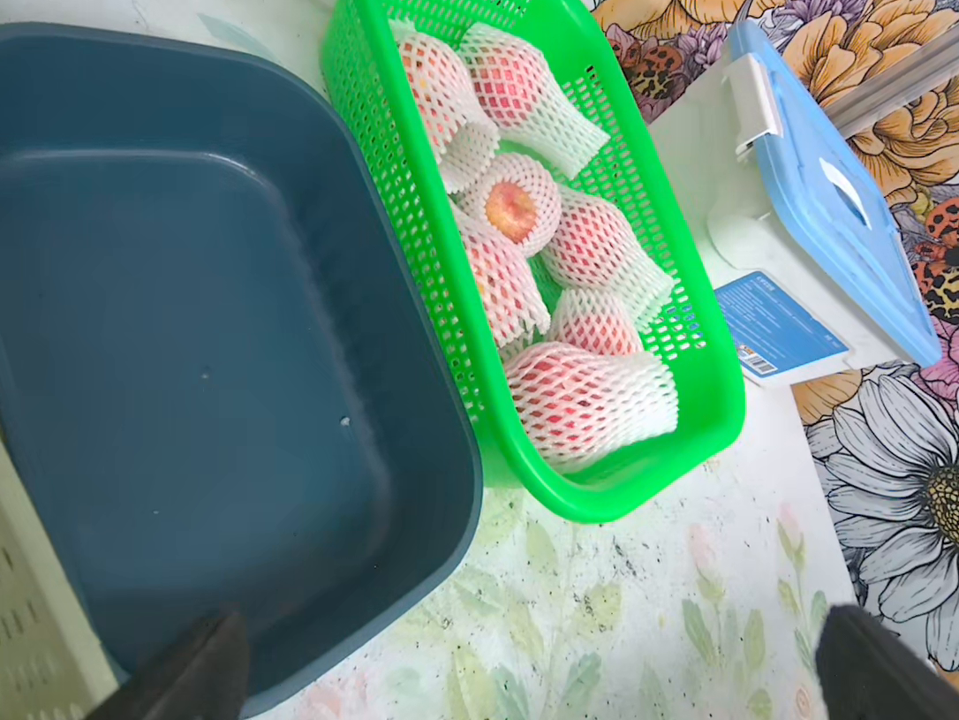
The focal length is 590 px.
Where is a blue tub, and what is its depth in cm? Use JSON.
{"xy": [231, 412], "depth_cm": 27.5}
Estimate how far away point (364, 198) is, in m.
0.303
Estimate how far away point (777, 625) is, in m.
0.540
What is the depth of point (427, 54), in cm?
36.4
